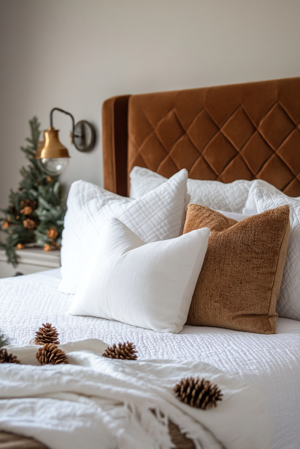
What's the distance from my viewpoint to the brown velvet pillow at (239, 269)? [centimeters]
219.9cm from the camera.
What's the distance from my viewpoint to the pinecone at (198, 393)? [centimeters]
168.5cm from the camera.
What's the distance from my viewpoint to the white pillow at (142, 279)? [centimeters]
218.8cm from the camera.
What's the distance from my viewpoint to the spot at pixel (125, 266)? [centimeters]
224.5cm from the camera.
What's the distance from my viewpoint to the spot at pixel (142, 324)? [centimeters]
220.7cm from the camera.
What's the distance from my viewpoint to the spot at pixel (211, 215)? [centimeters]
243.2cm from the camera.
